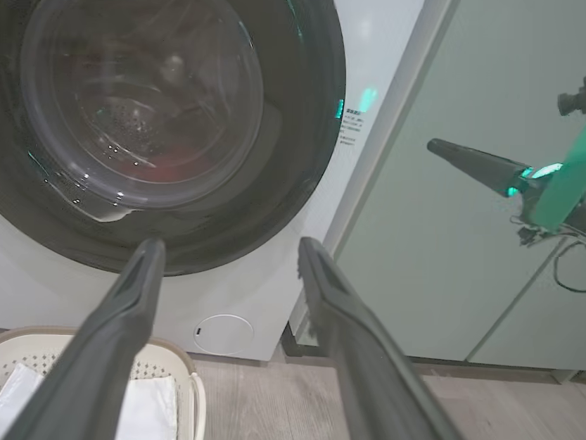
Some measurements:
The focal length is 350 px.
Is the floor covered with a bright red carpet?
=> No
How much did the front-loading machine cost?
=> Can't tell from the photo
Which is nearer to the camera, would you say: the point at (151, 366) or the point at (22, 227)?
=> the point at (22, 227)
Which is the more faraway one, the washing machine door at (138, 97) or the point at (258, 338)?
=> the point at (258, 338)
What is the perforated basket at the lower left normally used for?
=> Holding laundry
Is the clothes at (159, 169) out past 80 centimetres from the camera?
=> no
